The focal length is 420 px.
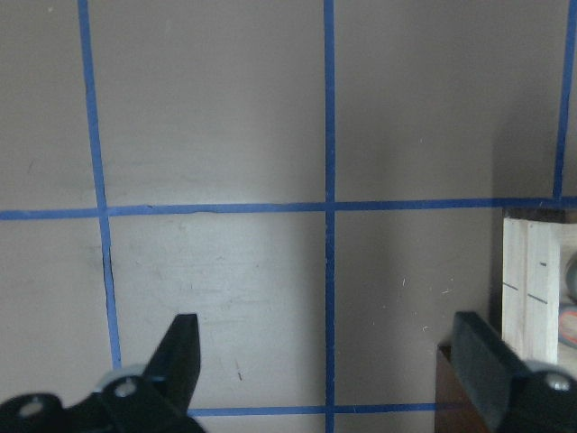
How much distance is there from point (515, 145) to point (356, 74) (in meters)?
0.18

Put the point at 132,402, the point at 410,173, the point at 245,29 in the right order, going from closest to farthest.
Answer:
the point at 132,402 < the point at 245,29 < the point at 410,173

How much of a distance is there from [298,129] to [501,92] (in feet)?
0.68

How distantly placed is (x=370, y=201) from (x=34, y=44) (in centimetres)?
36.5

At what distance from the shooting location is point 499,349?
0.11m

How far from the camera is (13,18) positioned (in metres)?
0.40

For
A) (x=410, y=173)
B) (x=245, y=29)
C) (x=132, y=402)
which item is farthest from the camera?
(x=410, y=173)

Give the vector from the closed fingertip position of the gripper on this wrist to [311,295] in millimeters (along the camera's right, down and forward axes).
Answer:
(5, 48, 298)

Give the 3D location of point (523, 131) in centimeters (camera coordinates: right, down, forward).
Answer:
(23.2, -8.6, 42.9)

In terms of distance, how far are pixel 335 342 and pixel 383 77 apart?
0.936 ft

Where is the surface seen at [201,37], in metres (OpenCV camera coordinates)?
(-0.091, -0.172, 0.408)

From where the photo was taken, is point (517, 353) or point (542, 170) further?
point (542, 170)

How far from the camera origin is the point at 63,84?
0.41m

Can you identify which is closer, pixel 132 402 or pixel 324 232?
pixel 132 402

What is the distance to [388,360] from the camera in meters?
0.47

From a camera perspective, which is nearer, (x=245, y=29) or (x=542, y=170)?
(x=245, y=29)

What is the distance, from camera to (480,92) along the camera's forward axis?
0.42m

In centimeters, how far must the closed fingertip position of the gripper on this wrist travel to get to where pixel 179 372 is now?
6.1

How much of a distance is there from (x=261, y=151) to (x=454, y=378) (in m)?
0.30

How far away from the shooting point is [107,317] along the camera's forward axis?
458mm

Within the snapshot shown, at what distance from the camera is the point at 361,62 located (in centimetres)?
41.4

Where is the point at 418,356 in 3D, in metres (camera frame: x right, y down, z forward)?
(0.138, 0.158, 0.472)

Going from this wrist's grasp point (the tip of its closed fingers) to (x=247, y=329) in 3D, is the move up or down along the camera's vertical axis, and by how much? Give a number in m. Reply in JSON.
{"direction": "down", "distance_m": 0.087}

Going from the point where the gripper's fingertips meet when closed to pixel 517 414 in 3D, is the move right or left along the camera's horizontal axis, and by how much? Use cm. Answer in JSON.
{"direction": "right", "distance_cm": 3.1}

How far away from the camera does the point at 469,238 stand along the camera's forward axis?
44.8cm

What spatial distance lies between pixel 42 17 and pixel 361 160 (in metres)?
0.34

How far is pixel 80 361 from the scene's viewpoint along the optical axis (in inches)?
18.38
